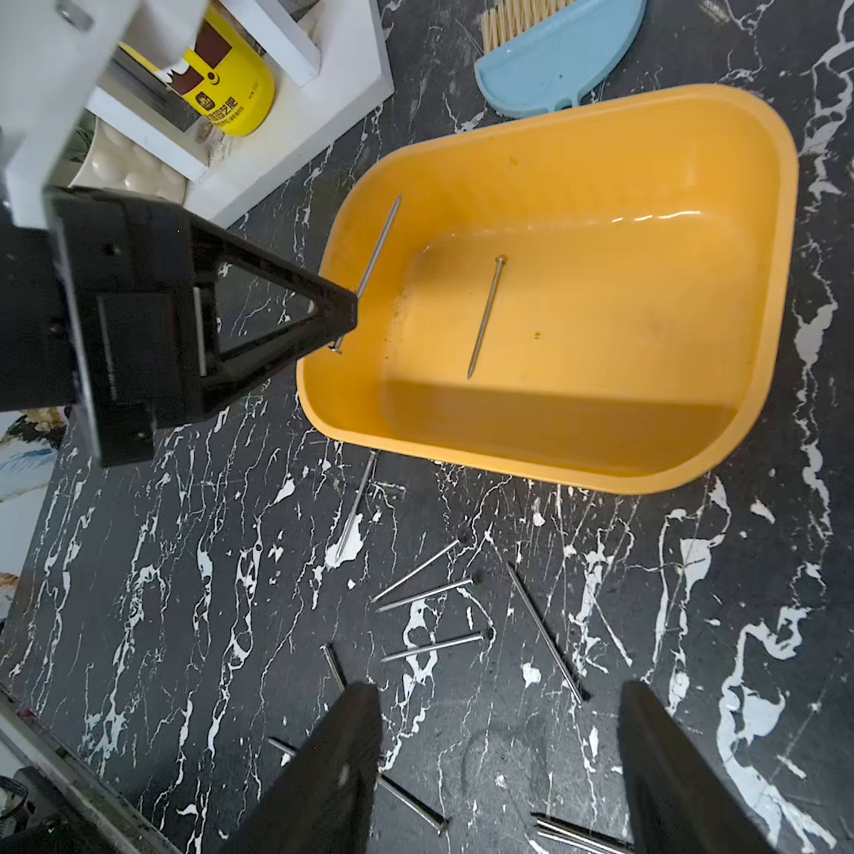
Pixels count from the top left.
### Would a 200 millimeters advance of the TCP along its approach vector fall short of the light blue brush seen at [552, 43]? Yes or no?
yes

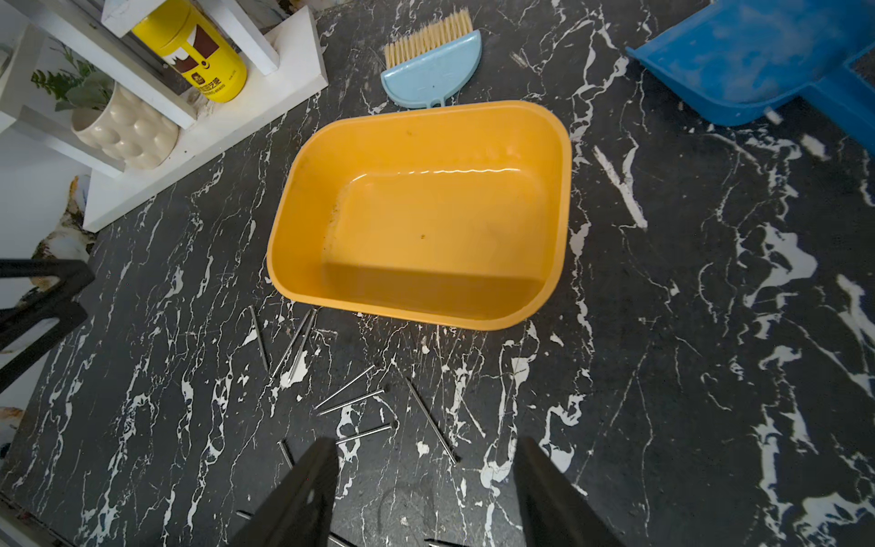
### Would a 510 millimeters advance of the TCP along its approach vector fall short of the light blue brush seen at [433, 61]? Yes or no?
no

